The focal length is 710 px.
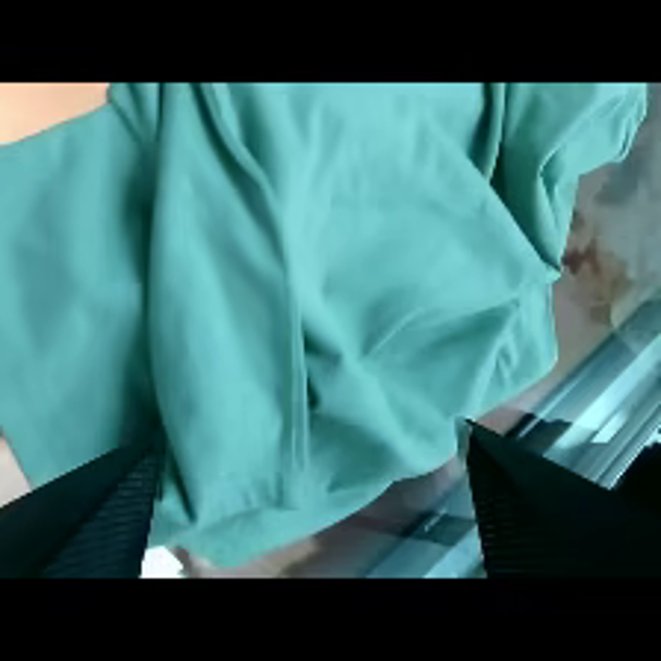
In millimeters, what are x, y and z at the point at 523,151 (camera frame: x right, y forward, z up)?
(142, 468, 126)

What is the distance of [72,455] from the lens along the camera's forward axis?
0.974 feet

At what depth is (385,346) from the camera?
0.428m

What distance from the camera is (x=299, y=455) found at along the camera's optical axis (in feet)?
1.193

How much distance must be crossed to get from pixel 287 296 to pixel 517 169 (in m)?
0.232

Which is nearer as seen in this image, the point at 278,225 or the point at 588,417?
the point at 278,225

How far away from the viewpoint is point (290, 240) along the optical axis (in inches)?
12.68

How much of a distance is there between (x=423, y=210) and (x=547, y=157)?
0.355 ft

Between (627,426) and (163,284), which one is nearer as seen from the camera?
(163,284)

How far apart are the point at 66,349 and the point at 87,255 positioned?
0.039 meters

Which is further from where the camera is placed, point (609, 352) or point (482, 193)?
point (609, 352)

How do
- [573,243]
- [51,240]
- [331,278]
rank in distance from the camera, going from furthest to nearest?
[573,243], [331,278], [51,240]

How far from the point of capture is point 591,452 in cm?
72.6

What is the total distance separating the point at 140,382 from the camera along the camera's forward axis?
0.309m

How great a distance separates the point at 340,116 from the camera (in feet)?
1.161

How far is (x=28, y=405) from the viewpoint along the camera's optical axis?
0.911 feet

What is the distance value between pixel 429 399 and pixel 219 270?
0.646 feet

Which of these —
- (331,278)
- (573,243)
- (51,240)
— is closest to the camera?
(51,240)

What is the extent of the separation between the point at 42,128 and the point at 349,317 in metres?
0.193

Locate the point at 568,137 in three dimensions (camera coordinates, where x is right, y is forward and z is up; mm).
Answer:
(172, 469, 136)

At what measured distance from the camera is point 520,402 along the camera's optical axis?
608mm

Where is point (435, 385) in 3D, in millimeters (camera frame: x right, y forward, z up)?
(82, 458, -28)

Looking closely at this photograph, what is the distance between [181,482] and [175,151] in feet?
0.477
